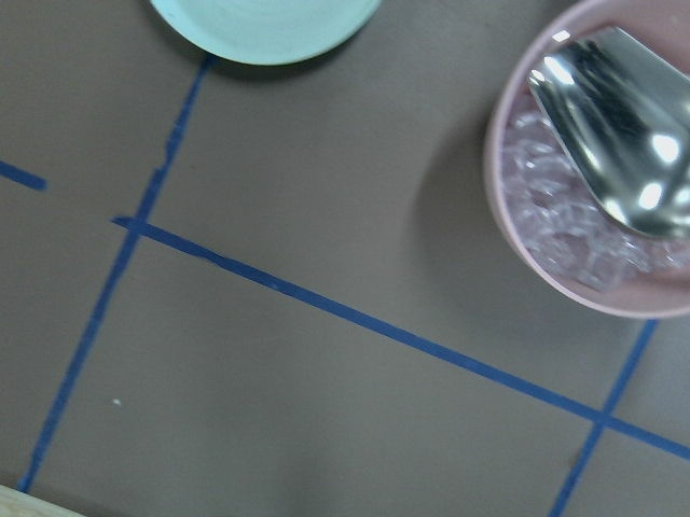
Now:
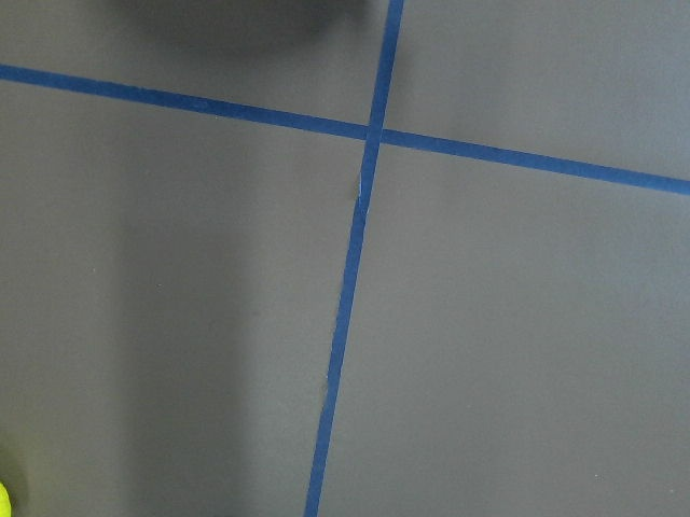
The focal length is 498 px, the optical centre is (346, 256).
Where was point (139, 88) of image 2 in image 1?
[427, 342]
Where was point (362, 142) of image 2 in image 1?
[591, 422]
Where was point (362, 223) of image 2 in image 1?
[573, 487]
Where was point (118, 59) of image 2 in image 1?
[417, 315]
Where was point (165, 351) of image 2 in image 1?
out of view
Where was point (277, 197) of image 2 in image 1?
[511, 452]
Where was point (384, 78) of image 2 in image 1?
[623, 377]
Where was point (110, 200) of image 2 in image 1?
[375, 425]
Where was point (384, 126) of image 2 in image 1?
[612, 414]
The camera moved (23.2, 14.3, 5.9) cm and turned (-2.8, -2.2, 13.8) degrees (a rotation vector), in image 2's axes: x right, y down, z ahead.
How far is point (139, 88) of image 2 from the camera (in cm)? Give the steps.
Same point in image 1: (427, 342)
Lens distortion: small
Without the rotation = (427, 342) rotated by (2.8, 2.2, -13.8) degrees = (461, 294)
Shift in x = 461 − 139 = 322 px
Pixels from centre = 461 − 346 = 115 px
Depth = (focal length × move right − pixels from centre × move ahead) ÷ shift = (498 × 23.2 − 115 × 5.9) ÷ 322 = (11553.6 − 678.5) ÷ 322 = 10875.1 ÷ 322 = 33.8 cm
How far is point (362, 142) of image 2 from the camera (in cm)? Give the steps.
Same point in image 1: (591, 422)
Lens distortion: small
Without the rotation = (591, 422) rotated by (2.8, 2.2, -13.8) degrees = (642, 333)
Shift in x = 642 − 362 = 280 px
Pixels from centre = 642 − 346 = 296 px
Depth = (focal length × move right − pixels from centre × move ahead) ÷ shift = (498 × 23.2 − 296 × 5.9) ÷ 280 = (11553.6 − 1746.4) ÷ 280 = 9807.2 ÷ 280 = 35.0 cm
